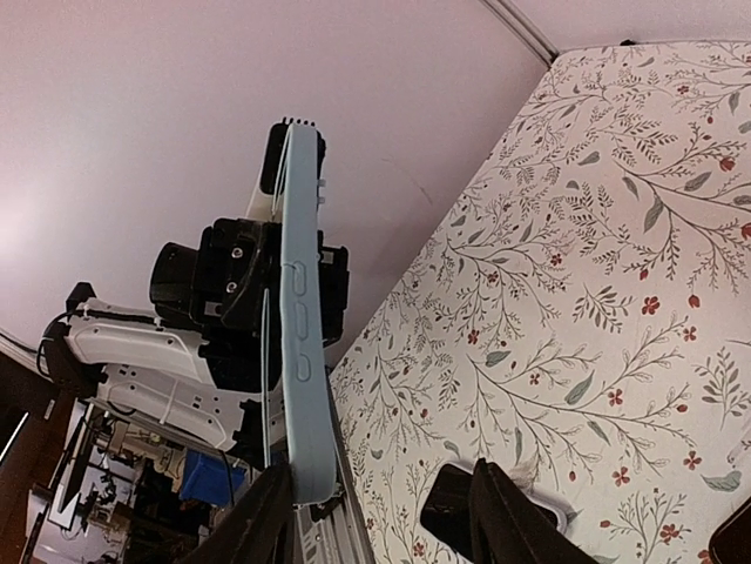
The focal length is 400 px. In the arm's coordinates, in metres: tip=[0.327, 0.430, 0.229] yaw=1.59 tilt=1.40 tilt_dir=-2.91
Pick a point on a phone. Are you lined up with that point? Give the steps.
Phone: at (444, 516)
Going straight down, the gripper lands at: (654, 519)
Gap right in the image ≈ -0.180 m
Gap up in the image ≈ 0.065 m
Image right, in the arm's axes = (cos(yaw), sin(yaw)) = (cos(1.59), sin(1.59)) = (-0.019, 1.000)
Image up, in the arm's axes = (-sin(yaw), cos(yaw)) = (-1.000, -0.019)
Move = gap right * image right + gap up * image up = -0.180 * (-0.019, 1.000) + 0.065 * (-1.000, -0.019) = (-0.062, -0.181) m
New position = tip + move = (0.327, 0.430) + (-0.062, -0.181) = (0.265, 0.249) m
Length of the move = sqrt((-0.062)^2 + (-0.181)^2) = 0.191 m
Lined up (within 0.02 m)? 0.191 >= 0.02, so no
